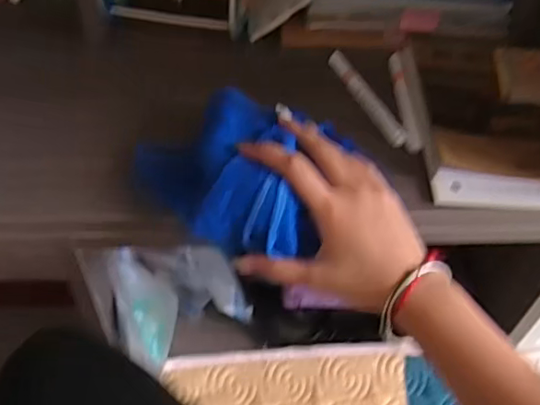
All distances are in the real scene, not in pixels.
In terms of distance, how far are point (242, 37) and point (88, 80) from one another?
0.519ft

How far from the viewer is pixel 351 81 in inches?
20.68

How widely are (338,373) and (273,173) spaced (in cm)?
34.7

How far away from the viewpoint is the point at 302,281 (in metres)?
0.396

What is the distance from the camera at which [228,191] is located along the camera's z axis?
39.1cm

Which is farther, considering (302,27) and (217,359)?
(217,359)

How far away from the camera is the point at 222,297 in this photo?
2.257 feet

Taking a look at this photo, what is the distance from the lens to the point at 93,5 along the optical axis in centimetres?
53.1

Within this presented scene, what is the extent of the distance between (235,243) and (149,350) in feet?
0.682

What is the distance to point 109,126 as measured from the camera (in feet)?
1.831

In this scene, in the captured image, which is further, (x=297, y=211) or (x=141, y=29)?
(x=141, y=29)

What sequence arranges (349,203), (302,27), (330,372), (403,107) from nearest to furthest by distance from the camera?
(349,203)
(403,107)
(302,27)
(330,372)

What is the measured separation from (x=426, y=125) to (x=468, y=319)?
0.188 metres

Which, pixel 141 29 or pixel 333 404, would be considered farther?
pixel 333 404

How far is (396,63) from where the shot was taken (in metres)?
0.551

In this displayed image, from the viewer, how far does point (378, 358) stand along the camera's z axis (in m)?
0.657

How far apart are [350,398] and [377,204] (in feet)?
1.077

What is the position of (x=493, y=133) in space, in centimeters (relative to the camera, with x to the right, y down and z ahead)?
(19.5, -6.0, 49.3)

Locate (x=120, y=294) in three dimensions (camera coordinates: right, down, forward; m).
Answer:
(-0.135, 0.083, 0.515)

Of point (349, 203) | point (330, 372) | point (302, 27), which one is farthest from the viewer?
point (330, 372)

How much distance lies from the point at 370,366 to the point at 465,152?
0.292 metres

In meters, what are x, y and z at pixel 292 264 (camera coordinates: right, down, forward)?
(0.015, 0.044, 0.397)

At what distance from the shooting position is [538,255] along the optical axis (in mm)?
527
